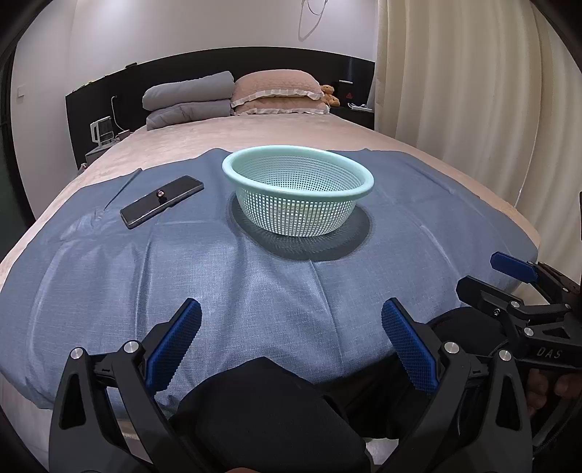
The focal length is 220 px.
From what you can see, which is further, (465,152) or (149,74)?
(149,74)

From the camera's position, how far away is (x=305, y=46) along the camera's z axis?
1.393 meters

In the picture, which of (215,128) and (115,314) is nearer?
(115,314)

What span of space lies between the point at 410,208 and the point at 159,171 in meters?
0.560

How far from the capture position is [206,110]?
1200 millimetres

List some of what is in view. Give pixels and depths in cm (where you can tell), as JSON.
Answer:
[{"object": "curtain", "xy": [473, 91]}, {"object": "thin dark stick", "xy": [122, 189], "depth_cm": 40.0}, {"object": "mint-green mesh basket", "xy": [298, 189]}, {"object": "blue cloth", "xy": [225, 277], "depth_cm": 23.0}, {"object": "dark flat slab", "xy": [162, 206], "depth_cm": 33.1}]

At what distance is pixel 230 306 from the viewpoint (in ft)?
0.676

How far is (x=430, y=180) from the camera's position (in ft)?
1.542

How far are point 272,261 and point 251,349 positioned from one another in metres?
0.102

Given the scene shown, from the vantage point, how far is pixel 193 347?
17.2cm

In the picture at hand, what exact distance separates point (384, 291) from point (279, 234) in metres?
0.146

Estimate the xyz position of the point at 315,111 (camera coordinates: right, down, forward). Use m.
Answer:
(0.176, -0.870, 1.371)

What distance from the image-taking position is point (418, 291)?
22.9cm

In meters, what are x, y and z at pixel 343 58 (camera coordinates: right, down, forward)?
(0.479, -1.596, 1.493)

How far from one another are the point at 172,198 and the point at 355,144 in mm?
608

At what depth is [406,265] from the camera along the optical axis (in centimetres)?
25.7

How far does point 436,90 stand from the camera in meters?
0.943

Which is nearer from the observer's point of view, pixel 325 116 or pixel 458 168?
pixel 458 168
